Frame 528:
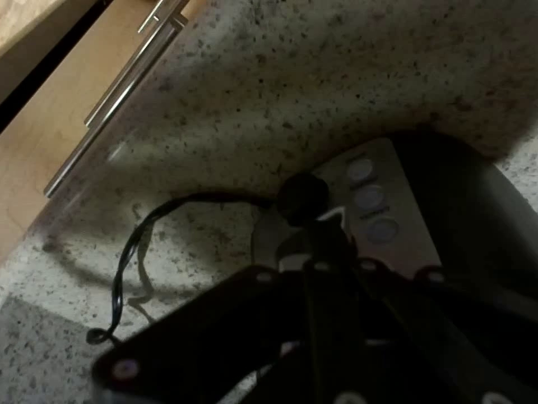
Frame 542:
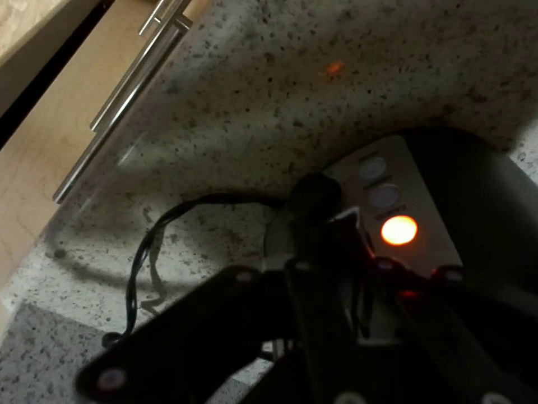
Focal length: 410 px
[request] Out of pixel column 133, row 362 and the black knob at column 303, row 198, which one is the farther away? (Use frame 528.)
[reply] The black knob at column 303, row 198
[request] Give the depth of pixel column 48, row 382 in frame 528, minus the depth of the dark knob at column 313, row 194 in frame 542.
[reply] 0.10 m
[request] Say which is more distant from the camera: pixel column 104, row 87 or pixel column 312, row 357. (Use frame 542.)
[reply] Pixel column 104, row 87
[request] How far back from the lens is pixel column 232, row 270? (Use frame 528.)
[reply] 0.32 m
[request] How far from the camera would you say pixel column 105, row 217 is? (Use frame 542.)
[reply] 0.27 m
